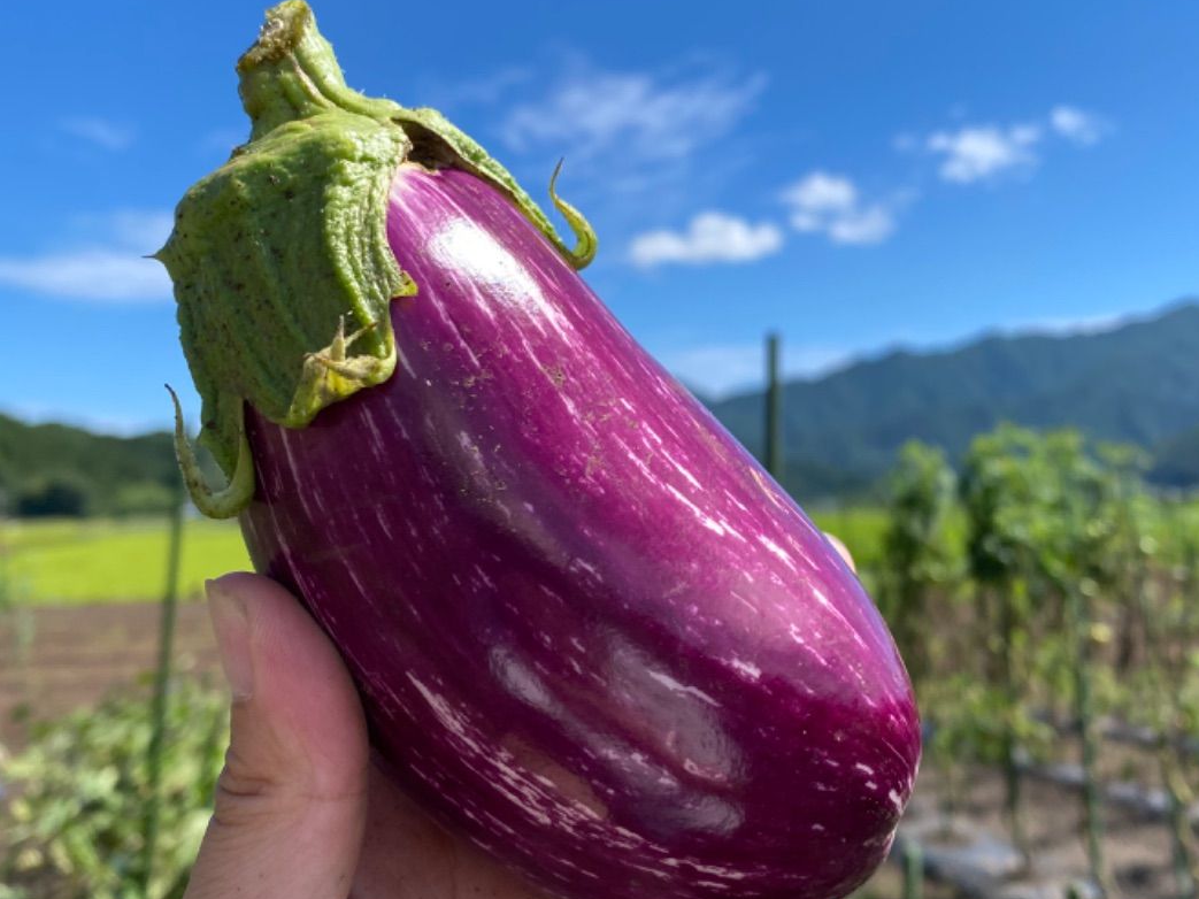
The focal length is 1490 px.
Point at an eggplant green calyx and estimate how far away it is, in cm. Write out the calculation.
Position in the image: (305, 248)
Opposite edges: (201, 509), (367, 98)
Span in the image = sqrt((367 - 201)**2 + (509 - 98)**2) = 443 px
Real span ~ 6.5 cm
Depth = focal length * real span / span in the image = 1490 * 6.5 / 443 = 21.9 cm
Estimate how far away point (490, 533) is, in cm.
20.1
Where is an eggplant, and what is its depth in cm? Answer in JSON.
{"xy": [529, 525], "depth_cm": 20.1}
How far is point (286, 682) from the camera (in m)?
0.206
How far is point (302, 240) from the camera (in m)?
0.213
